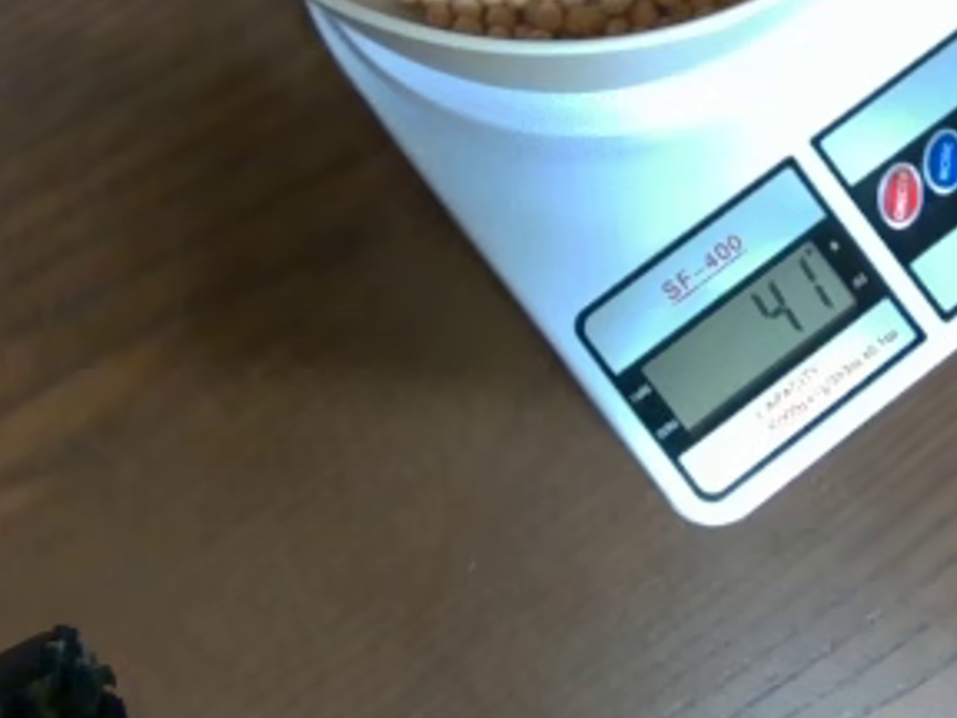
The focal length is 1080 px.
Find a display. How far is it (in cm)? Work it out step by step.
Pixel: (792, 300)
Edge pixels: (666, 398), (836, 271)
Size in pixels = √((836 − 666)² + (398 − 271)²) = 212 px
Real size ≈ 5.1 cm
Distance from the camera = focal length × real size ÷ size in pixels = 1080 × 5.1 ÷ 212 = 26.0 cm
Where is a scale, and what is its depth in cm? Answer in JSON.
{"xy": [792, 211], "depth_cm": 26.1}
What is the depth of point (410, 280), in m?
0.275
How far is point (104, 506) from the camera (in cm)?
26.4
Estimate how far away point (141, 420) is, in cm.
26.8
